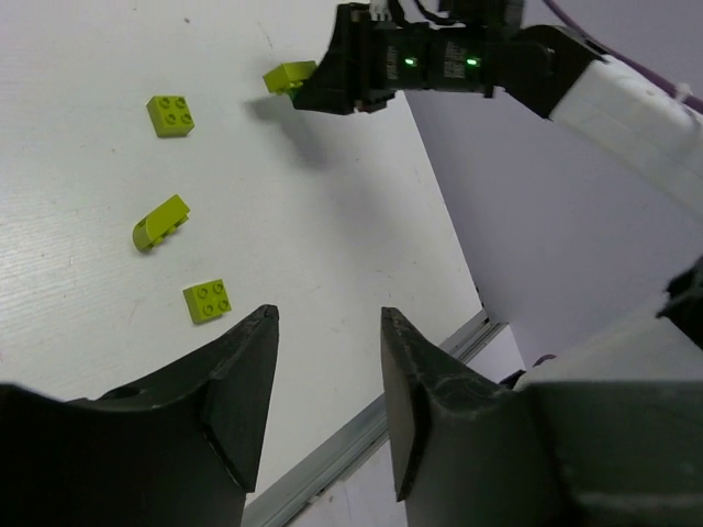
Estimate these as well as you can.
Query: Which half of the photo, left or right, would you crop off to keep the green lego seen at (205, 299)?
Result: right
Query: Sorting detections by x ascending, would the yellow-green lego seen at (169, 214) come before or after an object sitting exactly at the image centre?
Result: before
Query: With y measured upward from the image's bottom edge, is the y of the green lego seen at (205, 299) less than the y of the yellow-green lego seen at (169, 214)?
Result: yes
Query: To protect a centred gripper from the green lego seen at (205, 299), on which side should a bumper pad go, right or left?
Result: left
